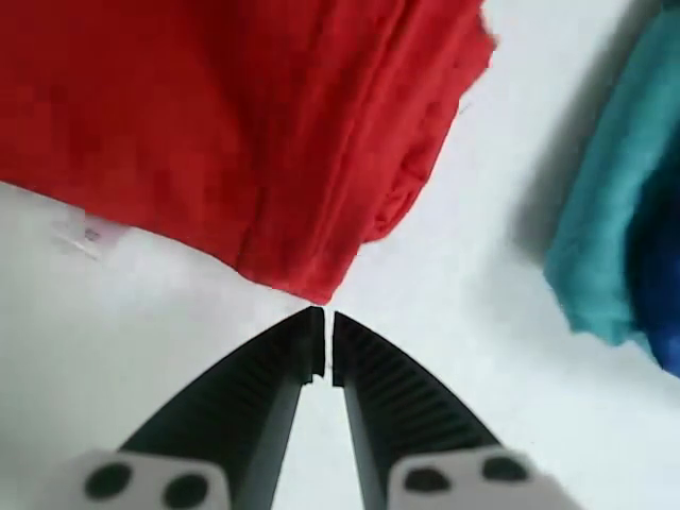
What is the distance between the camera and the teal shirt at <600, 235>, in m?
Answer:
approx. 0.134m
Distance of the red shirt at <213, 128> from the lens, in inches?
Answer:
approx. 5.4in
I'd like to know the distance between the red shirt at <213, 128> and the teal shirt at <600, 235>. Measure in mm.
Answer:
approx. 113mm
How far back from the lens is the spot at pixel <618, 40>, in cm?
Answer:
approx. 14.1cm
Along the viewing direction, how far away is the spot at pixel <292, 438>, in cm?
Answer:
approx. 17.9cm
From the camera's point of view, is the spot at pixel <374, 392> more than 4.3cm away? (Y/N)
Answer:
Y
